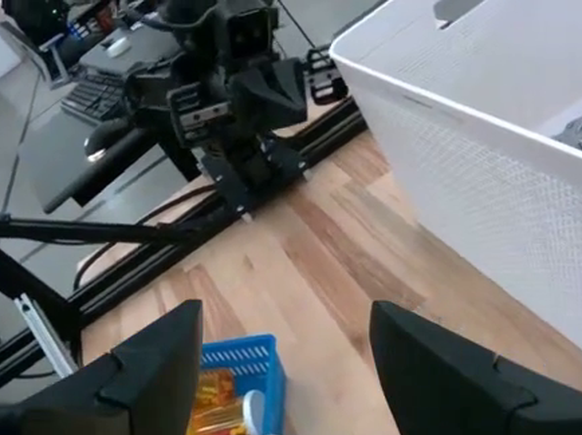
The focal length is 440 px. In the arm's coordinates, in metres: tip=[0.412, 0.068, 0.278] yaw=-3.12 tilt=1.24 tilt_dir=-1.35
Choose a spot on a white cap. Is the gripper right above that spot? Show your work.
White cap: pixel (252, 400)
Where the gripper would land: below the picture
Offset right in the picture ≈ -0.139 m
Offset up in the picture ≈ 0.121 m
Picture right, in the arm's axes = (cos(yaw), sin(yaw)) = (cos(-3.12), sin(-3.12)) = (-1.000, -0.022)
Picture up, in the arm's axes = (-sin(yaw), cos(yaw)) = (0.022, -1.000)
Move = offset right × picture right + offset up × picture up = -0.139 × (-1.000, -0.022) + 0.121 × (0.022, -1.000) = (0.142, -0.118) m
New position = tip + move = (0.412, 0.068) + (0.142, -0.118) = (0.554, -0.050) m
Distance to move = √(0.142² + (-0.118)²) = 0.185 m
Lined up (within 0.02 m)? 0.185 ≥ 0.02, so no
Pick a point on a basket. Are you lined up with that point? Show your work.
Basket: pixel (470, 87)
Where the gripper would land: below the picture
Offset right in the picture ≈ 0.139 m
Offset up in the picture ≈ 0.350 m
Picture right, in the arm's axes = (cos(yaw), sin(yaw)) = (cos(-3.12), sin(-3.12)) = (-1.000, -0.022)
Picture up, in the arm's axes = (-sin(yaw), cos(yaw)) = (0.022, -1.000)
Move = offset right × picture right + offset up × picture up = 0.139 × (-1.000, -0.022) + 0.350 × (0.022, -1.000) = (-0.131, -0.353) m
New position = tip + move = (0.412, 0.068) + (-0.131, -0.353) = (0.281, -0.285) m
Distance to move = √((-0.131)² + (-0.353)²) = 0.377 m
Lined up (within 0.02 m)? 0.377 ≥ 0.02, so no
